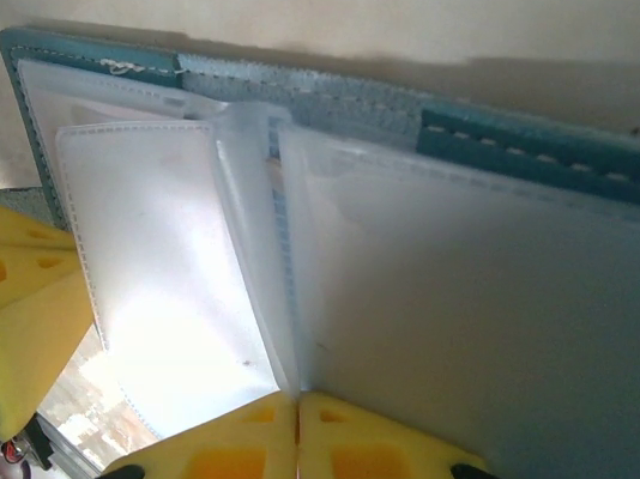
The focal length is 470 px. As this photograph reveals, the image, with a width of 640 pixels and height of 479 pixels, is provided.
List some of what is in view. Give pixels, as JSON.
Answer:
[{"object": "clear sleeve leaf", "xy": [255, 243]}]

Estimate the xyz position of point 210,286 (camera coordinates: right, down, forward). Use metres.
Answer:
(-0.021, 0.009, 0.088)

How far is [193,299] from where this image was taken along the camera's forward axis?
92 mm

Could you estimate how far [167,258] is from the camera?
0.091 metres

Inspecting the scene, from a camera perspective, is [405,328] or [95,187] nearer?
[405,328]

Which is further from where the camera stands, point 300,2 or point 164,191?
point 164,191

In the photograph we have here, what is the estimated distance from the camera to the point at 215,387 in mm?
101

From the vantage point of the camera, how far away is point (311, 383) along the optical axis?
3.44 inches

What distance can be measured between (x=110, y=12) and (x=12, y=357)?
6.7 cm

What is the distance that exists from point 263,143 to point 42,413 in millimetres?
306

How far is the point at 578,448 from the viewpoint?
64mm

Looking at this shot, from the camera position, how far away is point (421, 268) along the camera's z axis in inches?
2.51

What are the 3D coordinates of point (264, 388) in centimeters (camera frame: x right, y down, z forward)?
(-1.1, 2.9, 9.3)

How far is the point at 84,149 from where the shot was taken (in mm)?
89

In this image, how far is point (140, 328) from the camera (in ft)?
0.347

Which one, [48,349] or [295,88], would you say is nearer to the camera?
[295,88]

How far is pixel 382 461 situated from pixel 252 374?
0.032 m

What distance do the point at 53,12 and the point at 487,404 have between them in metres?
0.106
